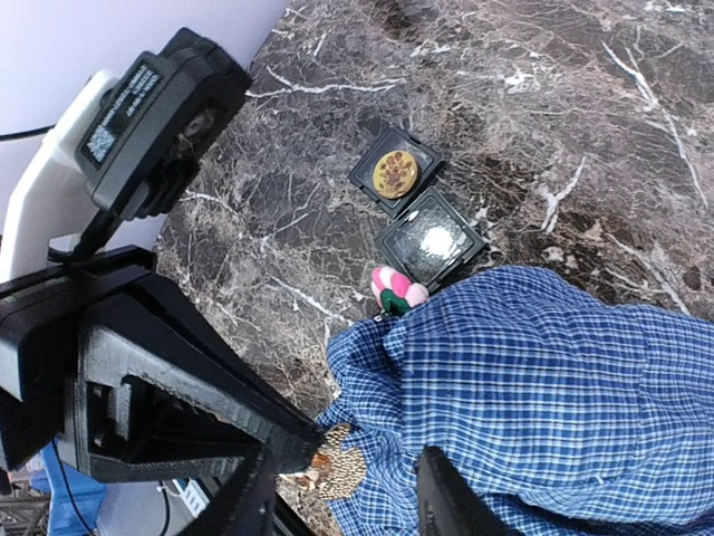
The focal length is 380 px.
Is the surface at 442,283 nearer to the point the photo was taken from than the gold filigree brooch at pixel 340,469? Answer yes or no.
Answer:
No
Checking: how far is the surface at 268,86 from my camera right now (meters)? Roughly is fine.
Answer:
0.47 metres
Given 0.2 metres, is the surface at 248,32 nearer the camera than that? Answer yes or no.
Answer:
No
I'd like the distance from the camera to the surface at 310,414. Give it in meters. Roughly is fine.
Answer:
0.34 metres
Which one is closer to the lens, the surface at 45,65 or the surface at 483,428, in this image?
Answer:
The surface at 483,428
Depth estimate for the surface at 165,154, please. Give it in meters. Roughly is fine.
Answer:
0.09 metres
